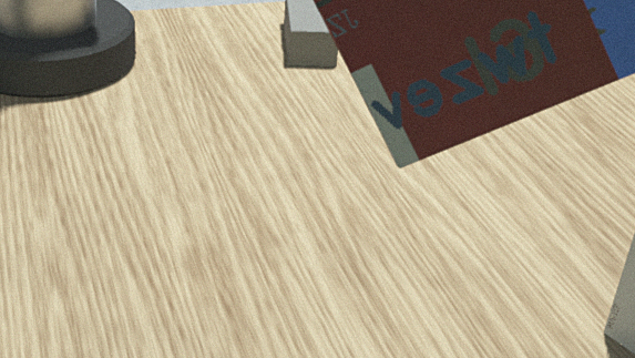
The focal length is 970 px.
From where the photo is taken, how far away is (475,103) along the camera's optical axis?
0.843 ft

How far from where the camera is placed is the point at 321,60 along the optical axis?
78.0cm

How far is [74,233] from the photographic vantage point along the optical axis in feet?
1.847

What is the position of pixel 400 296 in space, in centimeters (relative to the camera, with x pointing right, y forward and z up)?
(4.6, 53.6, -6.5)

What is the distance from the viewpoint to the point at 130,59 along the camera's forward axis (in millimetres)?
745

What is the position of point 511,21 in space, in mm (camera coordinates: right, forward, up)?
(48, 247, 39)

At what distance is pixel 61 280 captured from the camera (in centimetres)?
52.4

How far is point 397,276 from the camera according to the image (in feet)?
1.811

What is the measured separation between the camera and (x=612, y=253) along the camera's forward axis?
589 mm

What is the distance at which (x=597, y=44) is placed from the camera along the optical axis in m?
0.242

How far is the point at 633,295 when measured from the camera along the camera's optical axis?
50.0cm
